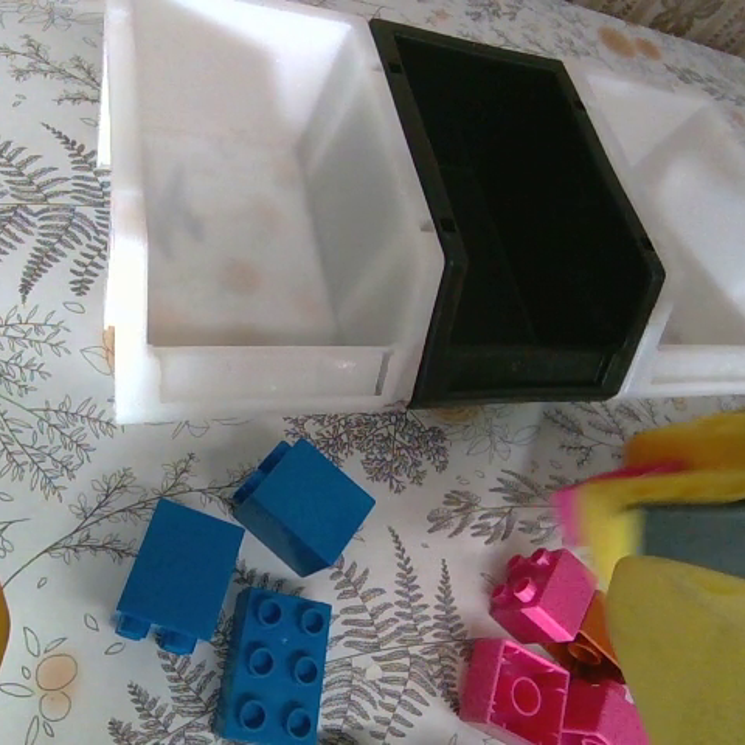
If the gripper were directly over the bright pink brick at pixel (601,717) but should be over the blue brick at pixel (277,658), which way should it shift to correct the error, left or right? -> left
To make space for a caption beside the blue lego at pixel (187,557), away from the pink lego at pixel (514,689), should the image be padded on the right or left edge? -> left
Suppose a fan blew on the pink lego at pixel (514,689) from the side that faces away from the centre of the picture. Which way would it get pushed, right or left? -> left
From which side of the photo should a sideways-moving cover start so that the blue lego at pixel (187,557) stays visible longer than the bright pink brick at pixel (601,717), left or right? -> right
